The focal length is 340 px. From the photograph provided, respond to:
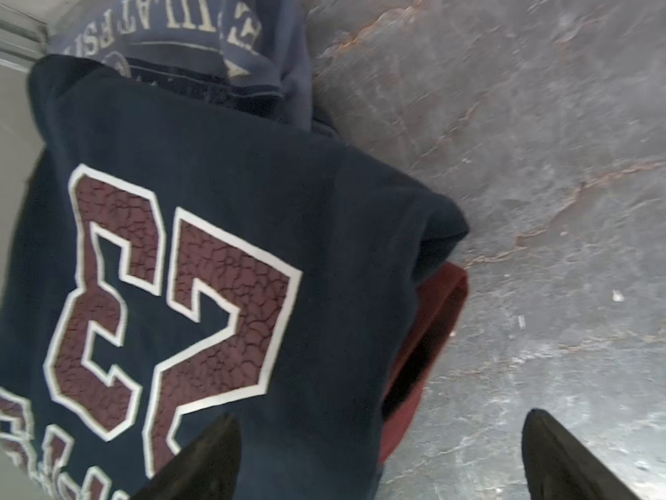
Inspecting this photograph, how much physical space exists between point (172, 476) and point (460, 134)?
15.6 centimetres

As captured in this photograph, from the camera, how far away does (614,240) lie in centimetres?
12.5

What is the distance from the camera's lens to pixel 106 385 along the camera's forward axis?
0.171 metres

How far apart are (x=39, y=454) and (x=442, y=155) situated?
24.7 centimetres

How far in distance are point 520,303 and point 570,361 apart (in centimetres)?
3.1

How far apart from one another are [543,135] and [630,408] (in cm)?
11.6

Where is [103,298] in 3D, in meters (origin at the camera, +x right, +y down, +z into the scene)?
(-0.102, 0.020, 0.169)

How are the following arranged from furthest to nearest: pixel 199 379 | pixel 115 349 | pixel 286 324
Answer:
pixel 115 349
pixel 199 379
pixel 286 324

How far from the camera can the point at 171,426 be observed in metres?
0.148

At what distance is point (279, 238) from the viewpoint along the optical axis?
4.65 inches

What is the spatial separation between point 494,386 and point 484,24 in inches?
6.27

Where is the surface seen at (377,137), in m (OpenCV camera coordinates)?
(0.024, -0.056, 0.176)

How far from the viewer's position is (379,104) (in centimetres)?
17.5

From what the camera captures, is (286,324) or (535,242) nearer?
(286,324)

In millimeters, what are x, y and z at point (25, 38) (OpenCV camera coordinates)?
(-267, -174, 338)

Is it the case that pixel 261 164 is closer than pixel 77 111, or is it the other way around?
pixel 261 164

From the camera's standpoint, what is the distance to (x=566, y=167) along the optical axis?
0.133 m

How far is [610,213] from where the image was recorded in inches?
4.95

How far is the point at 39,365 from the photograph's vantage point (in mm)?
194

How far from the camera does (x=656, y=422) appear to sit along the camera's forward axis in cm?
12.1

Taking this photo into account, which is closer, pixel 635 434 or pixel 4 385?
pixel 635 434

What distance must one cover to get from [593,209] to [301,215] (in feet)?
0.400

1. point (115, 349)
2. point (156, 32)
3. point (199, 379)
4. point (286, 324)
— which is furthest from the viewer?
point (156, 32)
